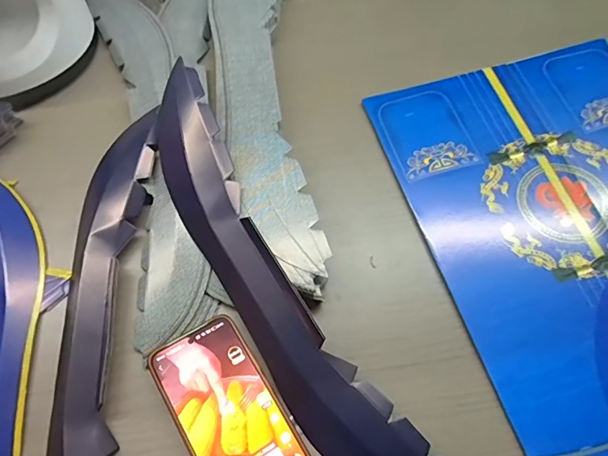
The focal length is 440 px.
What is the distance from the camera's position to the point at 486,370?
36.3 cm

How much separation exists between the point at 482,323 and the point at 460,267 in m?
0.052

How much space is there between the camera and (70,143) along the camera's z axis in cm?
42.5

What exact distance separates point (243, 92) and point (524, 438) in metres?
0.383

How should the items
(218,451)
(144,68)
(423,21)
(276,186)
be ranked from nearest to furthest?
(218,451) < (276,186) < (144,68) < (423,21)

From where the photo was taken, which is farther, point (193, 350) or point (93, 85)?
point (93, 85)

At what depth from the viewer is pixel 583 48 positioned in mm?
511

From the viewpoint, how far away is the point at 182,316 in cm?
35.7

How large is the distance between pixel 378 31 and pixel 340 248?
10.72 inches

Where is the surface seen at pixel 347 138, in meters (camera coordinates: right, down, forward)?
(0.042, -0.090, 0.452)

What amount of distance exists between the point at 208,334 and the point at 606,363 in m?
0.328

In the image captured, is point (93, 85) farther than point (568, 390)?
Yes

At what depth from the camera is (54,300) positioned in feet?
1.193

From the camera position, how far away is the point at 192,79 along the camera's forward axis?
0.386m

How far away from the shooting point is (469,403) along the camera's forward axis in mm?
354

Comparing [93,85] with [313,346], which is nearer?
[313,346]

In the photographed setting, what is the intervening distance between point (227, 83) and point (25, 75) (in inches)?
7.96

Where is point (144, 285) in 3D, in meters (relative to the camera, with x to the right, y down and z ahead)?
(-0.140, 0.050, 0.369)

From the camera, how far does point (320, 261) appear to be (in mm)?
360

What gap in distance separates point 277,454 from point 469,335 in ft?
0.613

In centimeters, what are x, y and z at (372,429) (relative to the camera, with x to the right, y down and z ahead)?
(5.1, 15.2, 32.4)

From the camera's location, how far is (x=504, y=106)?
47.5 centimetres

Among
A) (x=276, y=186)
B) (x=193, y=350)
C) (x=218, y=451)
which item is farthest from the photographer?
(x=276, y=186)
